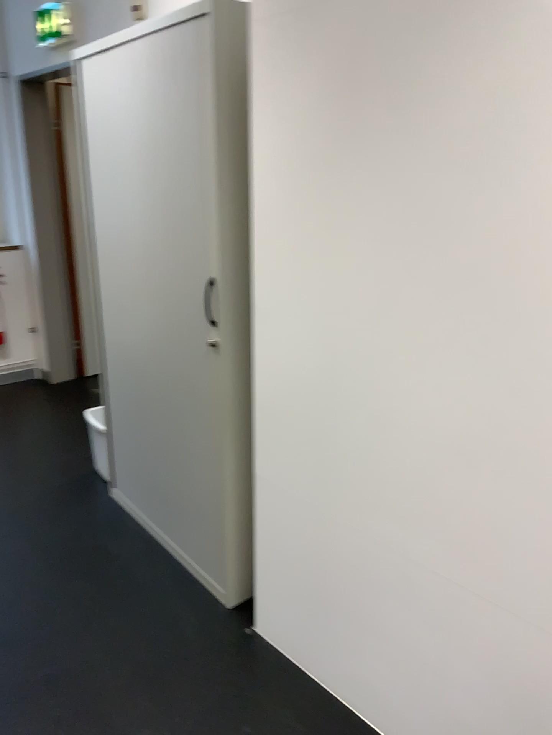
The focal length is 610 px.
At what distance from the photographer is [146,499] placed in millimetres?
2498

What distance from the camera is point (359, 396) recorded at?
148 centimetres

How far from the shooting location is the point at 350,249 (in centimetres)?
141

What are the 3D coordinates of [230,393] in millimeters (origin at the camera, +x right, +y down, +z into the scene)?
(-141, 107, 1922)

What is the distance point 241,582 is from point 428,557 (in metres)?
0.86

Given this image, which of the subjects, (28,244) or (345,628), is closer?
(345,628)

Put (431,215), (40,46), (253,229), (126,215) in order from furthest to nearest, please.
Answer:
(40,46)
(126,215)
(253,229)
(431,215)

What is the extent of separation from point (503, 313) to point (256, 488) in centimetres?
98

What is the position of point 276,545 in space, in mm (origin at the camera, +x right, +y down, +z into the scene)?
(4, 563, 1847)

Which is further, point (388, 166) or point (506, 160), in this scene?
point (388, 166)

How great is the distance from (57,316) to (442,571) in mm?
3506

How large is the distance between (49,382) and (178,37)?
3130mm

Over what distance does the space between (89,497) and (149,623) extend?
3.13 ft

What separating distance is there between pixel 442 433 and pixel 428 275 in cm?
34

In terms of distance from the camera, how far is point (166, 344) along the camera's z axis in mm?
2092

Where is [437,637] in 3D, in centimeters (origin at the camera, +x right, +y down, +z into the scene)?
(38, 65, 144)

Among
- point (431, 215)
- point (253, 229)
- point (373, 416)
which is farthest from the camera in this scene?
point (253, 229)

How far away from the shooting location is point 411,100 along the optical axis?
1219mm

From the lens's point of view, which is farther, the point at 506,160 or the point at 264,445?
the point at 264,445

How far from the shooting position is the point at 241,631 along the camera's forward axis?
2.02 meters

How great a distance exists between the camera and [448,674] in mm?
1435

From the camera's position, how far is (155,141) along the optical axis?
6.29 feet

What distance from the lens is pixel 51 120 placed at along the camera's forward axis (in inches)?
158
